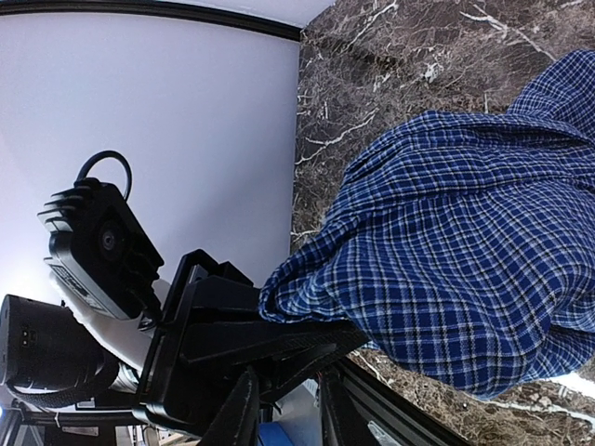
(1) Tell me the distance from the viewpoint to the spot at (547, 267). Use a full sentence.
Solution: The distance between the lens and the spot at (547, 267) is 80 millimeters.
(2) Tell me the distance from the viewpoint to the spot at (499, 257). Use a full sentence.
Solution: The distance between the lens and the spot at (499, 257) is 94 millimeters.
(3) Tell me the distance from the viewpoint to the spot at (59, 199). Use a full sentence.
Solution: The distance between the lens and the spot at (59, 199) is 94 millimeters.
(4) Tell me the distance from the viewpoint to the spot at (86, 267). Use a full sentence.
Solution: The distance between the lens and the spot at (86, 267) is 92 millimeters.
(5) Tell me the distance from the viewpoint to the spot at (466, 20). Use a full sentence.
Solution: The distance between the lens and the spot at (466, 20) is 299 millimeters.
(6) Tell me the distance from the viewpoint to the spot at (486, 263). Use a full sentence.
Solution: The distance between the lens and the spot at (486, 263) is 95 millimeters.
